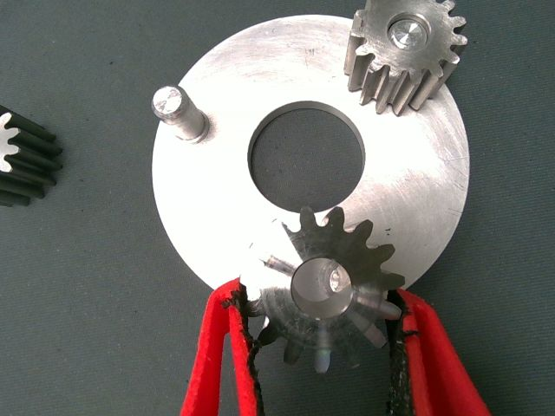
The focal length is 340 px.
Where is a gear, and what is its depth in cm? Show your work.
Location: (408, 45)
Endpoints: (346, 57), (459, 57)
Span in the image = 459 - 346 = 113 px
Actual span: about 4.1 cm
Distance from the camera = focal length * actual span / span in the image = 340 * 4.1 / 113 = 12.3 cm
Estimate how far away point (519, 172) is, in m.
0.14
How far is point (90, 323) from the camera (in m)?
0.14
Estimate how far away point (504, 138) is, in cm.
14.5
